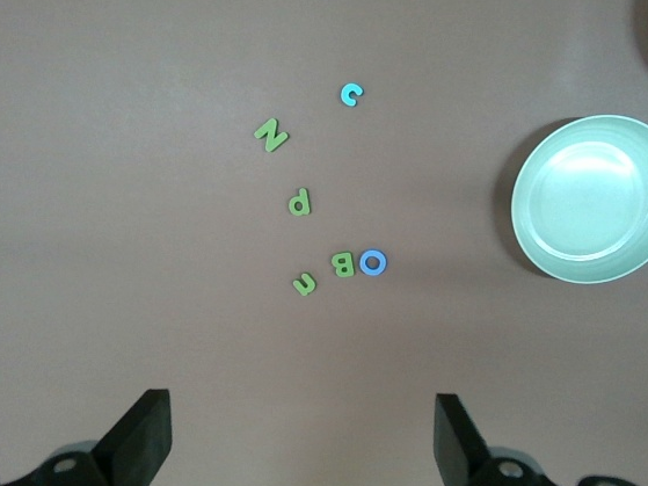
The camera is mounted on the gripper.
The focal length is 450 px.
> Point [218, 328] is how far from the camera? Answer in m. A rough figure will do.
Its depth is about 0.60 meters.
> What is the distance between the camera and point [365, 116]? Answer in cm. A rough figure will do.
The camera is 53 centimeters from point [365, 116].
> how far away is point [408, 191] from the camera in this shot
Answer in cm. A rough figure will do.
Approximately 55 centimeters.
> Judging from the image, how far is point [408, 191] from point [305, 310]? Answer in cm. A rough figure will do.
It comes to 20 centimeters.
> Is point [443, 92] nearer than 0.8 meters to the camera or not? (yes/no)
yes
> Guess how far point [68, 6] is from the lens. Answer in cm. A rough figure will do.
About 52 centimeters from the camera.
